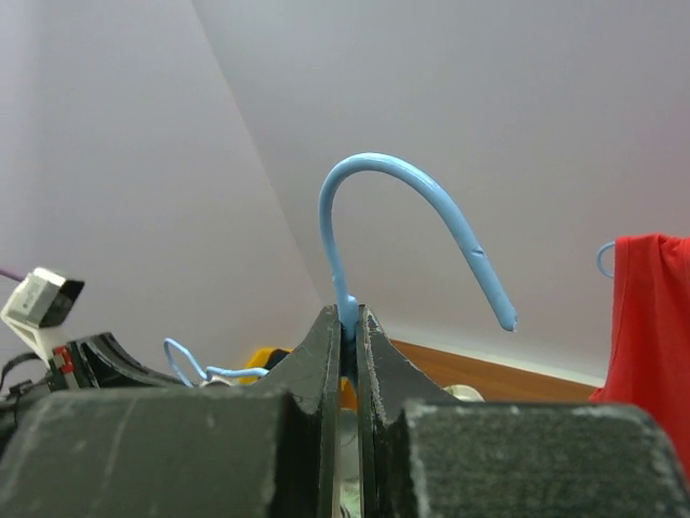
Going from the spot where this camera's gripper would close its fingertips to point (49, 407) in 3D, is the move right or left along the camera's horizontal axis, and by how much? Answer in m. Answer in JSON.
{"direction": "left", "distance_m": 0.023}

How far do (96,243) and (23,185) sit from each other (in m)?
0.14

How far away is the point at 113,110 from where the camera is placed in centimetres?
73.6

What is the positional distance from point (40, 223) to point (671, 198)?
911 mm

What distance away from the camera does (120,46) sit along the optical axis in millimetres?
733

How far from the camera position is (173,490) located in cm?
2.9

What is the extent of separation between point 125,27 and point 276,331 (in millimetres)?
692

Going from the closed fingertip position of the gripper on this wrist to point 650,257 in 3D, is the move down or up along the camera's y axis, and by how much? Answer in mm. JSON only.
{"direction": "up", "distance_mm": 24}

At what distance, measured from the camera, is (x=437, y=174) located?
710mm

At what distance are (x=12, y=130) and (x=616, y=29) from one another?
0.83 meters

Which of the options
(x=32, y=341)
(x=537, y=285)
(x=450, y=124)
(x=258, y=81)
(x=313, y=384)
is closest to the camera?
(x=313, y=384)

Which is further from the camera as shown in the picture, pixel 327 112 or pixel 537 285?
pixel 327 112

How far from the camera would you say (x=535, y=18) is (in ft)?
1.66

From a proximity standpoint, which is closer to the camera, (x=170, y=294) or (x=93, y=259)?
(x=93, y=259)

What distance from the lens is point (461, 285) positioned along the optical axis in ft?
2.68

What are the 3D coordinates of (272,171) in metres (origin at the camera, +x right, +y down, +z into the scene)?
(-0.185, -0.215, 0.964)

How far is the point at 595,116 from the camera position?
1.719 feet

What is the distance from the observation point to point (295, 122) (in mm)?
834

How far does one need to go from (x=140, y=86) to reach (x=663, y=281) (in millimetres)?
837

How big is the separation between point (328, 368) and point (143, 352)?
32.69 inches

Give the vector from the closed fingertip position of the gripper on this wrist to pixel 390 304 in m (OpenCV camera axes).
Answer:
(0.087, 0.072, 0.827)

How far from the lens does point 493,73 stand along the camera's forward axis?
0.57 meters

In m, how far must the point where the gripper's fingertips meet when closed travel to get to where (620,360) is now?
0.36

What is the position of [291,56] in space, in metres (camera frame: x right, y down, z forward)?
(-0.110, -0.371, 0.749)

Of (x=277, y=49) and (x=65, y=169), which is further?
(x=277, y=49)

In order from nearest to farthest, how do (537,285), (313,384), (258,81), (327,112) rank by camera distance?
1. (313,384)
2. (537,285)
3. (327,112)
4. (258,81)

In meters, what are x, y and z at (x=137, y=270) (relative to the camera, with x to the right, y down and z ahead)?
(-0.402, 0.009, 0.785)
